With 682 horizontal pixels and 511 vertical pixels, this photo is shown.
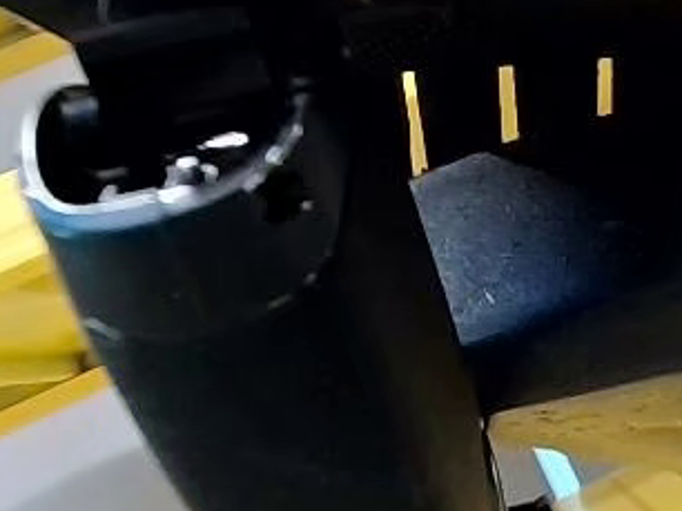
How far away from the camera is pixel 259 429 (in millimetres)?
69

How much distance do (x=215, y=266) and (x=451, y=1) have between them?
32 millimetres

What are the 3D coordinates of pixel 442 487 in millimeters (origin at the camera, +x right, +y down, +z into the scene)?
(11, 26, 75)

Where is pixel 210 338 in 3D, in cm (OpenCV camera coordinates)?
(-1.1, 0.7, 6.5)

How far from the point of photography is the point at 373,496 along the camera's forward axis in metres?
0.07

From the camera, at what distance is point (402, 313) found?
69mm

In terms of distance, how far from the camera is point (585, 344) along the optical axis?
87 millimetres

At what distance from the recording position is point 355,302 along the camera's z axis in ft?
0.21

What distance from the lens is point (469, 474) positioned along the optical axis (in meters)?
0.08

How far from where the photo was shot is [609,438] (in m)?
0.10

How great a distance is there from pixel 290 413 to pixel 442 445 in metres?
0.02

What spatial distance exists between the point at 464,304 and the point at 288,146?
0.148 ft

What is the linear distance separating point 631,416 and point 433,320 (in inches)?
1.83

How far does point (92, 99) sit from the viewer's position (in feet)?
0.22

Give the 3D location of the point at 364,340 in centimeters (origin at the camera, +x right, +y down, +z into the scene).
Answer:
(0.3, 0.8, 6.6)

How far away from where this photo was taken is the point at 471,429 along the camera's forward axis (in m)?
0.08
